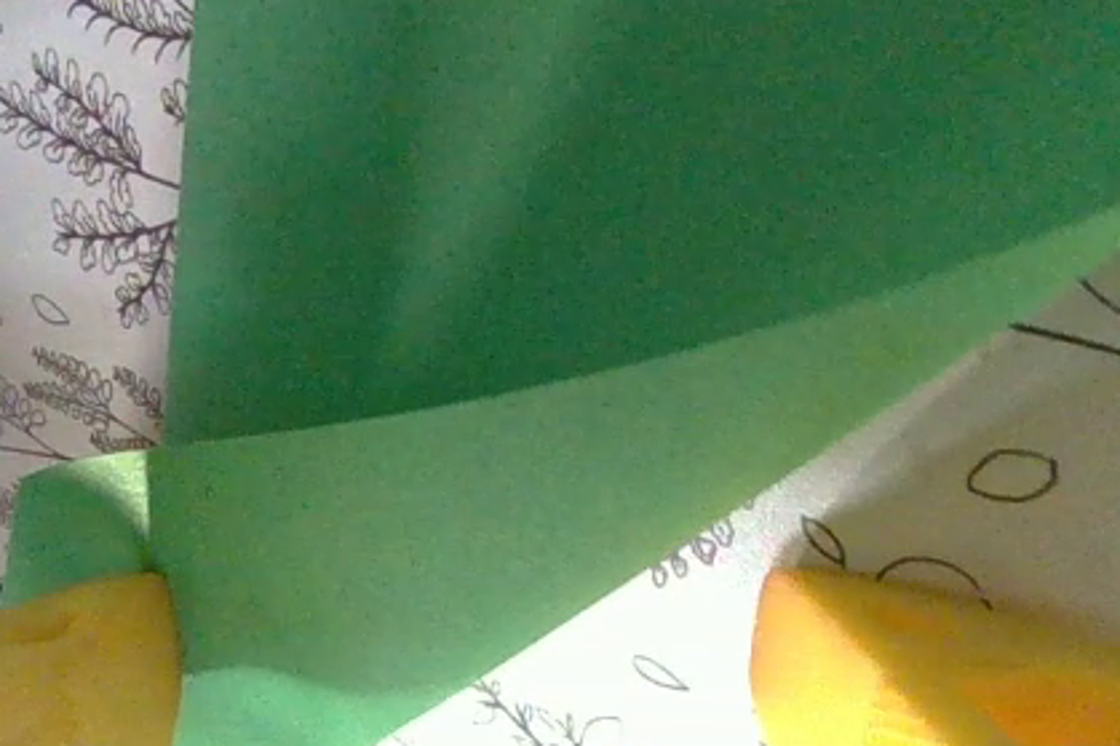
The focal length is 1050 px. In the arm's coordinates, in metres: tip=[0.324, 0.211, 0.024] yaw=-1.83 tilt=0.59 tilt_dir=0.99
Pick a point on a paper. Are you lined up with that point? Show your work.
Paper: pixel (549, 223)
Where the gripper would land: (488, 605)
Error right in the image: about 0.002 m
Error up in the image: about 0.035 m
Image right, in the arm's axes = (cos(yaw), sin(yaw)) = (cos(-1.83), sin(-1.83)) = (-0.256, -0.967)
Image up, in the arm's axes = (-sin(yaw), cos(yaw)) = (0.967, -0.256)
Move = error right * image right + error up * image up = 0.002 * (-0.256, -0.967) + 0.035 * (0.967, -0.256) = (0.033, -0.011) m
Target = tip + move = (0.324, 0.211) + (0.033, -0.011) = (0.357, 0.200) m
Length of the move = sqrt(0.033^2 + (-0.011)^2) = 0.035 m
Lined up (within 0.02 m)? 0.035 >= 0.02, so no
